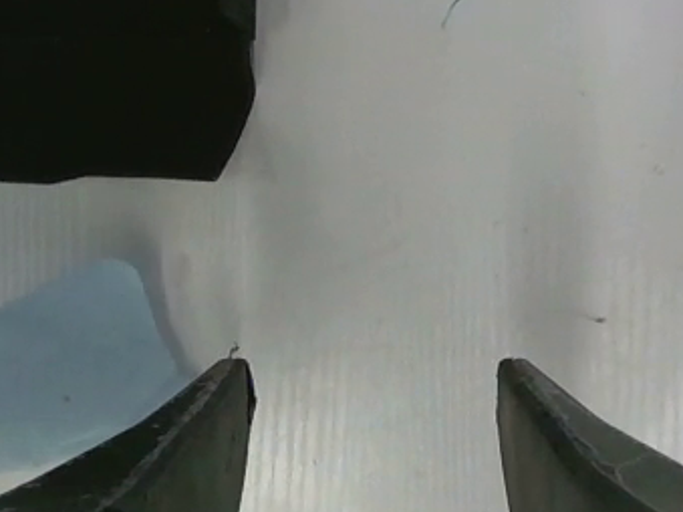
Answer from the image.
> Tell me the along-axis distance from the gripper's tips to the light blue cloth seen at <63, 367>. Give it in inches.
Looks like 2.9 in.
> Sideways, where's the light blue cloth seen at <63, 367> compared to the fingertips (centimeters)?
Should be 11.2 cm left.
